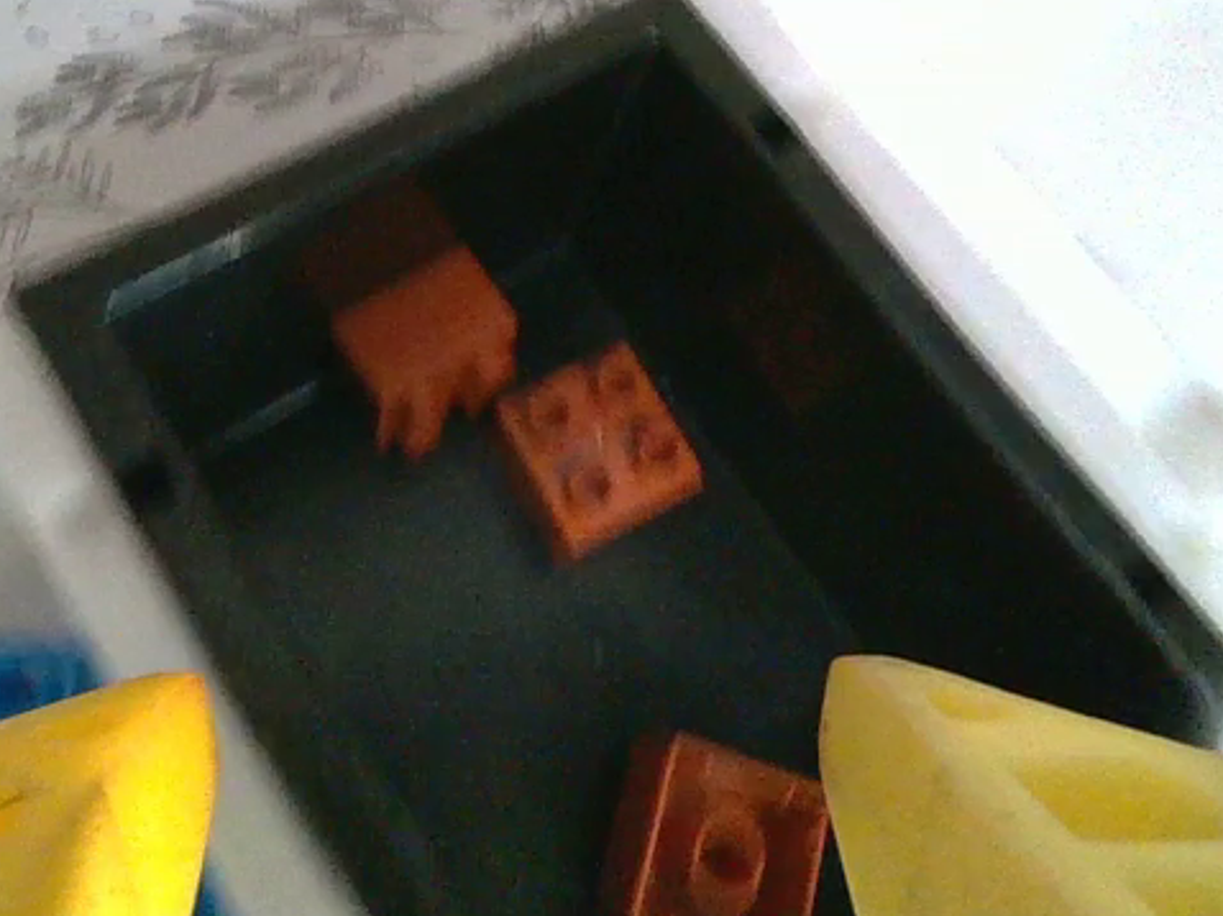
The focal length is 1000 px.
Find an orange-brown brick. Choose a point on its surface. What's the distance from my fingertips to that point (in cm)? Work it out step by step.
Where the fingertips would meet: at (519, 716), depth ≈ 9.4 cm
Orange-brown brick: at (602, 459), depth ≈ 19.9 cm
Ahead = object depth − fingertip depth = 19.9 − 9.4 = 10.5 cm
Right of the fingertips ≈ 1.9 cm
Down from the fingertips ≈ -1.3 cm
Distance = √(ahead² + right² + down²) = √(10.5² + 1.9² + (-1.3)²) = 10.7 cm
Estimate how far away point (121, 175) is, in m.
0.23
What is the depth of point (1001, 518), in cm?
15.6
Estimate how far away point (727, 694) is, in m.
0.20
